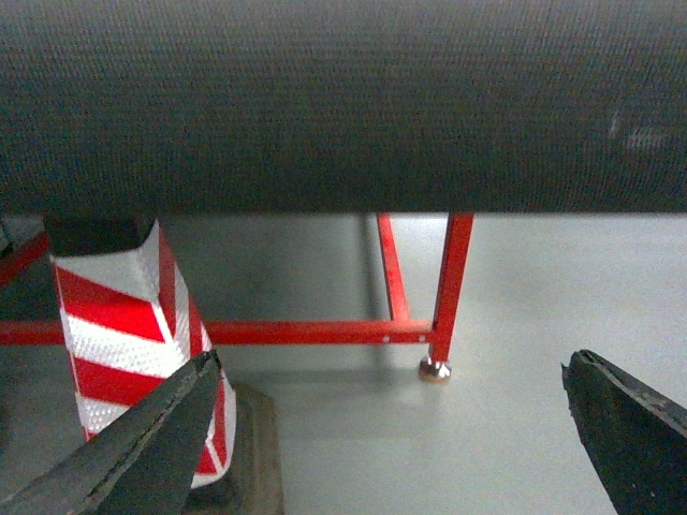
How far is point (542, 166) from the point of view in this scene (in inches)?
5.81

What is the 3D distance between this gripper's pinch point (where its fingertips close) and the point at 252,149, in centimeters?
8.5

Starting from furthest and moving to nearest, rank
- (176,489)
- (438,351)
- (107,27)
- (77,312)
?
(438,351)
(77,312)
(107,27)
(176,489)

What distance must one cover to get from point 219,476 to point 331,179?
0.69 metres

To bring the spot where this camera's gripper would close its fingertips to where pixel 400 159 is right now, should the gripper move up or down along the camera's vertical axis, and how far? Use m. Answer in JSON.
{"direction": "up", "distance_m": 0.059}

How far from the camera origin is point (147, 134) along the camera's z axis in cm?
14.0

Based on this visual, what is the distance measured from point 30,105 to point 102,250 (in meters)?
0.42

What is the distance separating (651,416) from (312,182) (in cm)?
11.4

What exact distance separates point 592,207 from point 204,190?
0.14 meters

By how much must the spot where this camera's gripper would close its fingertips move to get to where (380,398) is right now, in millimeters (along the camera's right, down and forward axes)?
(55, 272, 857)

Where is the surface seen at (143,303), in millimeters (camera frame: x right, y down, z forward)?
(-264, 47, 543)

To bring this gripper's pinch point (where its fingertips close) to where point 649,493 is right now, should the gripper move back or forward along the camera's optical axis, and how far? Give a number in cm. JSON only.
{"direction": "back", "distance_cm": 2.5}

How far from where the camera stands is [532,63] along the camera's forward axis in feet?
0.43

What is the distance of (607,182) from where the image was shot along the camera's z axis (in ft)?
0.50

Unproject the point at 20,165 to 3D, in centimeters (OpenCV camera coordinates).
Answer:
(-11.2, -3.4, 14.5)

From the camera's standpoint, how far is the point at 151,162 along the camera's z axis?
5.72 inches

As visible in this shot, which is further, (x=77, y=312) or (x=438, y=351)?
(x=438, y=351)

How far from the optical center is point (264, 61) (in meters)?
0.13

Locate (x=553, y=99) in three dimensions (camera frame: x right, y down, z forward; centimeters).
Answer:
(6.3, -5.3, 13.5)

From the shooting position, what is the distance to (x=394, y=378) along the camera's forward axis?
3.310 ft

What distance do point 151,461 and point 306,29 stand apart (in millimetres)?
117

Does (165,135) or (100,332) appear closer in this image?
(165,135)

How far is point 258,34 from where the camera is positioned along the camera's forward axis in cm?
12.6

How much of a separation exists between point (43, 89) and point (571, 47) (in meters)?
0.16

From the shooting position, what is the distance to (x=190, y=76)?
0.13 meters

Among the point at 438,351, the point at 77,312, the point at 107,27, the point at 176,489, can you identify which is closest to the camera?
the point at 176,489

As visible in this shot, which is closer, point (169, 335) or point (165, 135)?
point (165, 135)
